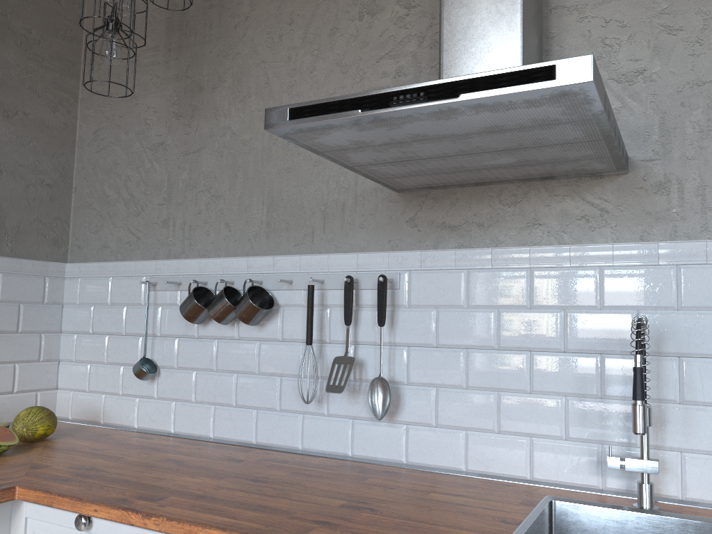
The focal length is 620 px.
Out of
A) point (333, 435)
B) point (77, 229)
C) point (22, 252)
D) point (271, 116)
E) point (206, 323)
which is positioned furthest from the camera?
point (77, 229)

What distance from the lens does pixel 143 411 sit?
2.38 metres

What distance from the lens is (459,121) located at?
4.26ft

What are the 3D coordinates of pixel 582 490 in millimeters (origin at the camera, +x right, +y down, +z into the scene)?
(528, 590, 1627)

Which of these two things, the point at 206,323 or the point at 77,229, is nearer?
the point at 206,323

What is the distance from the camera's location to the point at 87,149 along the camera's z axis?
273 cm

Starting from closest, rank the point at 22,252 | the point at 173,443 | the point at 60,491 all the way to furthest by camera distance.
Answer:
the point at 60,491 < the point at 173,443 < the point at 22,252

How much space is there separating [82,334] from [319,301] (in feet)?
3.86

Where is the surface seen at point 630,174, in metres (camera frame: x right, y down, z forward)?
(0.69, -0.26, 1.71)

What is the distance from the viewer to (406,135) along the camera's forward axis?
141 cm

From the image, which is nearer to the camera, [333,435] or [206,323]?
[333,435]

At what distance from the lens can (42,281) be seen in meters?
2.56

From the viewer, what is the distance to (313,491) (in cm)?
158

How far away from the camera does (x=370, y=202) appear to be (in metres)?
2.07

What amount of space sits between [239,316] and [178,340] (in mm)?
411

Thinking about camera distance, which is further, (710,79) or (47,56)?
(47,56)

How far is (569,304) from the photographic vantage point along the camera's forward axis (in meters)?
1.71

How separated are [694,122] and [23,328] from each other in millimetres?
2514

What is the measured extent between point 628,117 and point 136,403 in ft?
6.64

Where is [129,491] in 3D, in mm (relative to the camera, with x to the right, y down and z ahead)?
(-629, 560, 1533)

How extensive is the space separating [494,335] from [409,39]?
3.37 ft

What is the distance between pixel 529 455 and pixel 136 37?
231 centimetres

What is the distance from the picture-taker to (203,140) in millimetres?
2434
